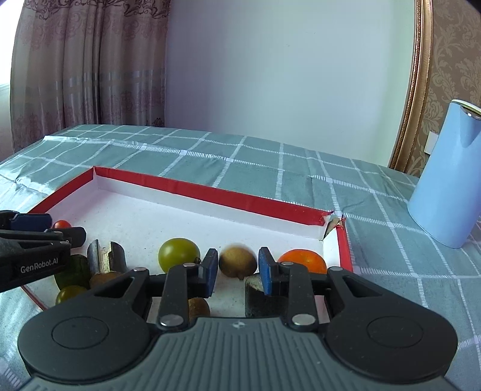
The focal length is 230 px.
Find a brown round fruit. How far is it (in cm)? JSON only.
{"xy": [237, 260], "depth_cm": 13.2}
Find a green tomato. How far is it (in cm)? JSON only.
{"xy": [179, 253], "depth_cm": 16.6}
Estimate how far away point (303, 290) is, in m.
0.073
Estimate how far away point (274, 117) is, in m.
0.979
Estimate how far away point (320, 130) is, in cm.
90.8
